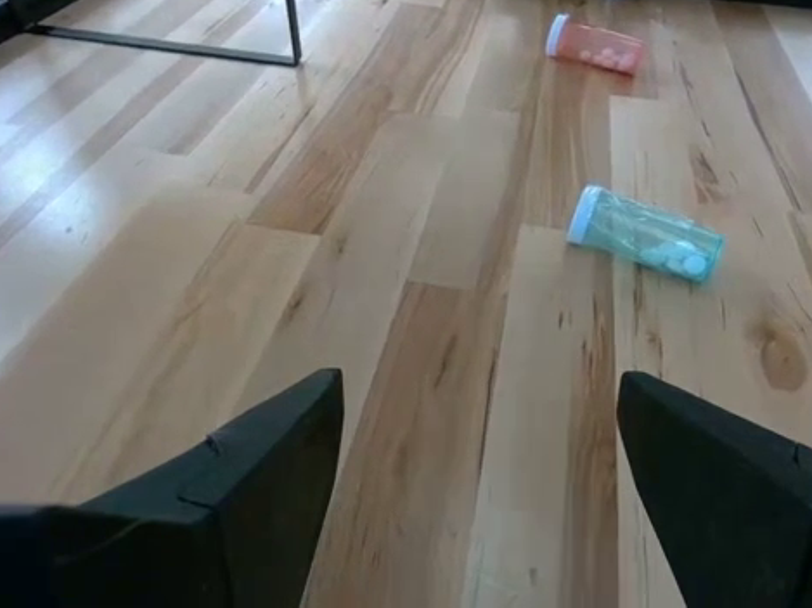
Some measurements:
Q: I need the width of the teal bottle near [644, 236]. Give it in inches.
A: 1.0 in
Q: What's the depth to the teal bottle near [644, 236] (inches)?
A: 9.5 in
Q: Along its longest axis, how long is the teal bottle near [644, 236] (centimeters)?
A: 6.4 cm
